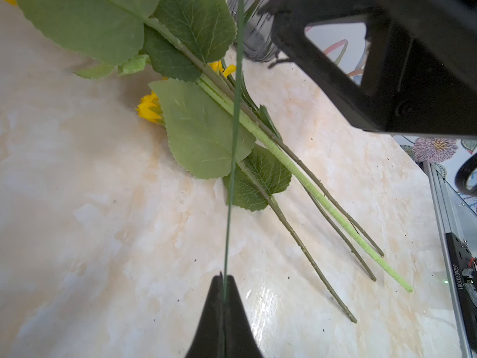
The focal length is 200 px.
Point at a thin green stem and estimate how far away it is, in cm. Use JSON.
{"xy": [272, 202], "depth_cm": 18.7}
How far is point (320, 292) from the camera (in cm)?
20.6
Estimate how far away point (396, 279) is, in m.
0.25
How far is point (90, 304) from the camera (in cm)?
12.1
